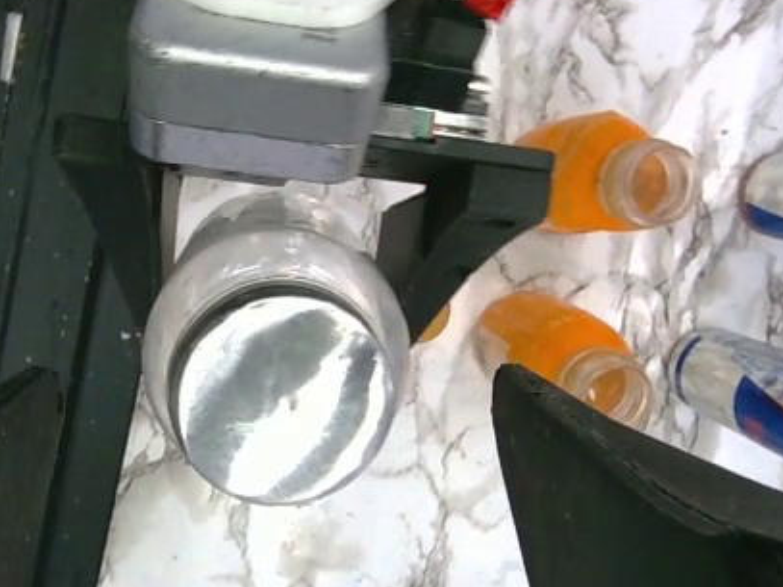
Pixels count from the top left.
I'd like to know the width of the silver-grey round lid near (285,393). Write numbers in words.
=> fifty-two millimetres
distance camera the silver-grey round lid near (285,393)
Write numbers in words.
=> one hundred seventy-four millimetres
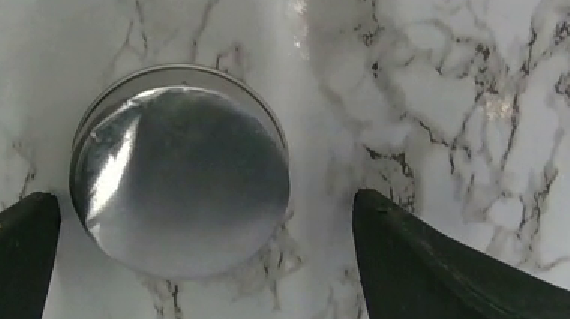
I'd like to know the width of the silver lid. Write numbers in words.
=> fifty-one millimetres
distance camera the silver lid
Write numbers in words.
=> one hundred thirty-four millimetres
